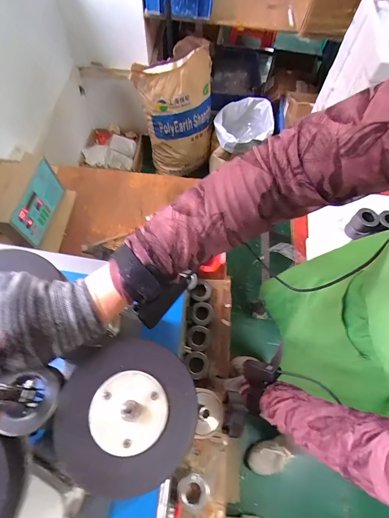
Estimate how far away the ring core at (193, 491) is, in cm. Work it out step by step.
Opposite edges: (193, 472), (193, 514)
Real span ≈ 8.4 cm
Span in the image = 514 - 472 = 42 px
Focal length ≈ 270 px
Depth = focal length × real span / span in the image = 270 × 8.4 / 42 = 54.0 cm
